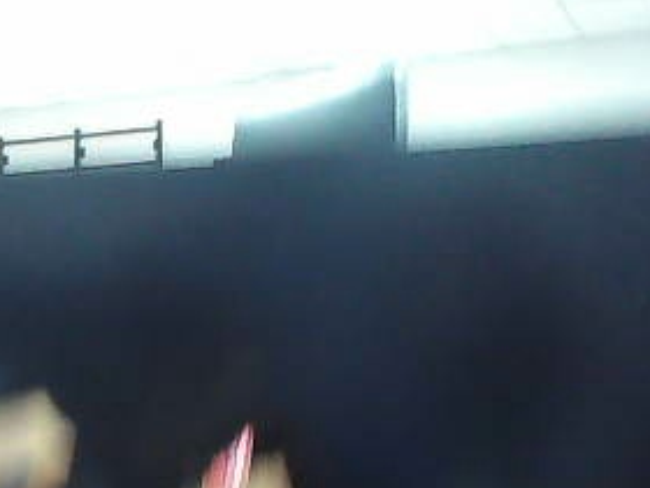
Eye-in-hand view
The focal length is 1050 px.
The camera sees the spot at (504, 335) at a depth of 57.0 centimetres.
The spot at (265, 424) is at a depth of 59.0 centimetres.
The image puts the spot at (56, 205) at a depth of 61.4 centimetres.
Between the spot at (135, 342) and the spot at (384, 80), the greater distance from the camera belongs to the spot at (384, 80).
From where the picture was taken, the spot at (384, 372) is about 58.0 centimetres away.
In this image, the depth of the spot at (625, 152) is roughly 56.5 centimetres.
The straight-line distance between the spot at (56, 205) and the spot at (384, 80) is 36.2 centimetres.
